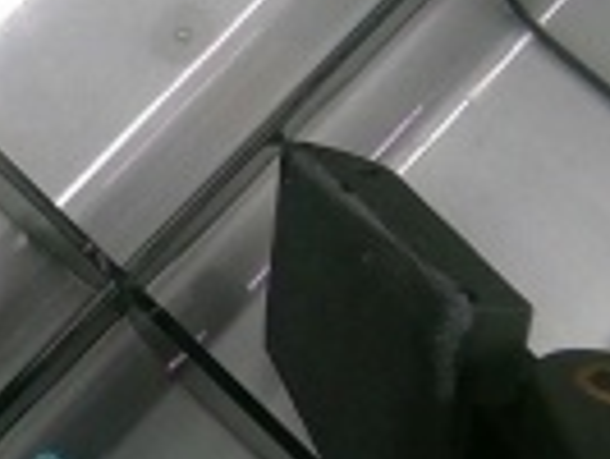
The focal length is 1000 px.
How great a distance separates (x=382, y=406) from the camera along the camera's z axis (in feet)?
0.254

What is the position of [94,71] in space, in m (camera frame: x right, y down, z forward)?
(-0.026, -0.019, 0.119)

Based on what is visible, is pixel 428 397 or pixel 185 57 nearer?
pixel 428 397

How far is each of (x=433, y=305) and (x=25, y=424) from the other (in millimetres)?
59

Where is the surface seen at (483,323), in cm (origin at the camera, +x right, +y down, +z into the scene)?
(1.1, 0.6, 6.8)

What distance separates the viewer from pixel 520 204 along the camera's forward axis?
12.6 centimetres

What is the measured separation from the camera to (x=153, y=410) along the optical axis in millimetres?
113

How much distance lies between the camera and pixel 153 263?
114 millimetres

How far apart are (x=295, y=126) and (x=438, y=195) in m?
0.018

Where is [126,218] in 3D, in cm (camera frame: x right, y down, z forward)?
(-2.1, -0.1, 11.7)

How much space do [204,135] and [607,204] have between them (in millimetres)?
47

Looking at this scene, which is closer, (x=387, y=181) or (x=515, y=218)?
(x=387, y=181)

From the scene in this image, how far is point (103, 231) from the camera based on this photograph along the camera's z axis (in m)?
0.116

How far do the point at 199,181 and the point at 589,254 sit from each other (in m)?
0.046

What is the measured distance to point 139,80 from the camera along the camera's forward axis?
0.120m

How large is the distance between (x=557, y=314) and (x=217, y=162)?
0.042m

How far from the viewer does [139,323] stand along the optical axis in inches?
4.48

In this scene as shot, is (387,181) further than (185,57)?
No

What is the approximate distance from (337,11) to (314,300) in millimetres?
49

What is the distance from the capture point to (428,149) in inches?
4.92

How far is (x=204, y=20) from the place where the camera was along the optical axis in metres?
0.123
